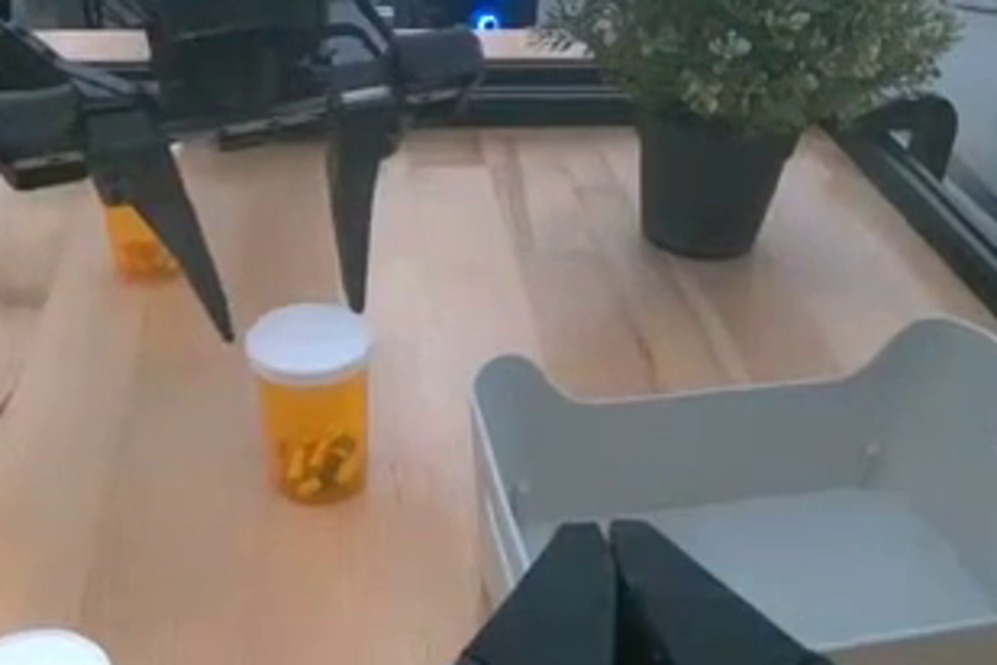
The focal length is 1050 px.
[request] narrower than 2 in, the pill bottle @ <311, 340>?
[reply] Yes
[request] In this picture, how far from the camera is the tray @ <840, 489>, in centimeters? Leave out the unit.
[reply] 42.0
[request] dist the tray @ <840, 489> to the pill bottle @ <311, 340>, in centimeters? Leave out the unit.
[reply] 21.8
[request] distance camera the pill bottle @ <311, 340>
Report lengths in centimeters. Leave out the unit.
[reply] 38.1
